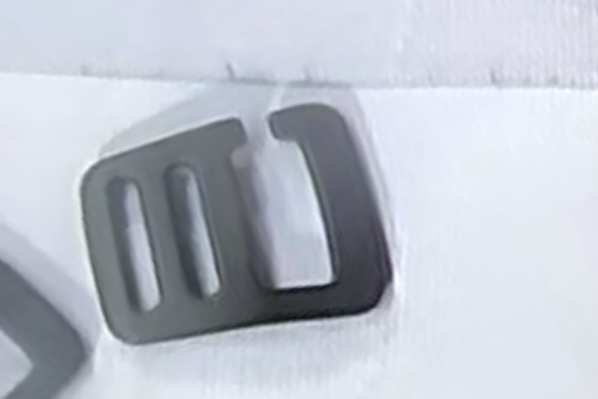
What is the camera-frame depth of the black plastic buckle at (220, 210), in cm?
21.6
